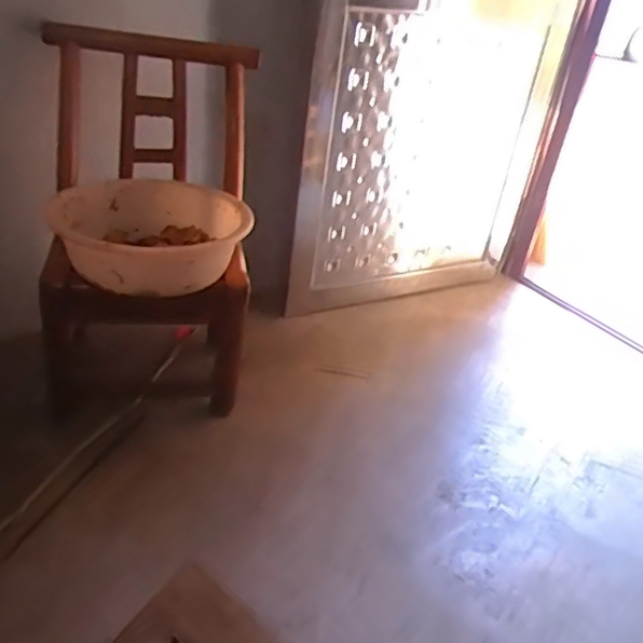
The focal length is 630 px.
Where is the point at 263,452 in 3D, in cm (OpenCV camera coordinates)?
(-11.8, 26.8, 129.3)

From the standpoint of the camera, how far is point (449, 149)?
1.774 metres

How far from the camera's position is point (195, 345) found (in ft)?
5.254

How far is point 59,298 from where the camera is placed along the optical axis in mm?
1160

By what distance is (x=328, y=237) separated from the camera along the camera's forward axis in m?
1.706

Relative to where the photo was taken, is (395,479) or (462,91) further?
(462,91)

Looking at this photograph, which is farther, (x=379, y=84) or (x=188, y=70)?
(x=379, y=84)

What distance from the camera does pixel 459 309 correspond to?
192.1cm

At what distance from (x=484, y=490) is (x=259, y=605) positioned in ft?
1.733

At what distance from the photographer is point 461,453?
4.487 feet

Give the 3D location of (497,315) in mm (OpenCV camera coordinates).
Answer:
(547, -18, 1960)

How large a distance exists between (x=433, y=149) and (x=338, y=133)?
1.060ft

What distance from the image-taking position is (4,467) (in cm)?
113.2

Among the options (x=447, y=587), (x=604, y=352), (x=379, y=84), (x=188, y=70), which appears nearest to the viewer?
(x=447, y=587)

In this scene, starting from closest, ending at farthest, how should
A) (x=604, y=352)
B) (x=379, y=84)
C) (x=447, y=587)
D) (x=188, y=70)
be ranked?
(x=447, y=587) → (x=188, y=70) → (x=379, y=84) → (x=604, y=352)

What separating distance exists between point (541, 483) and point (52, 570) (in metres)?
0.941

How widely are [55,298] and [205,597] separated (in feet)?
2.117

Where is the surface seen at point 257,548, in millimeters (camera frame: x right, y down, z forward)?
(-107, 379, 1056)

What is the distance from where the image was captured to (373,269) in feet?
6.041

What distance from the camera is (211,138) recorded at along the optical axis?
1.467 m

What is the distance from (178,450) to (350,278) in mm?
770

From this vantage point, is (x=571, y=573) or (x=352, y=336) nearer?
(x=571, y=573)

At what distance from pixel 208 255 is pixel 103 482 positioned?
467 mm
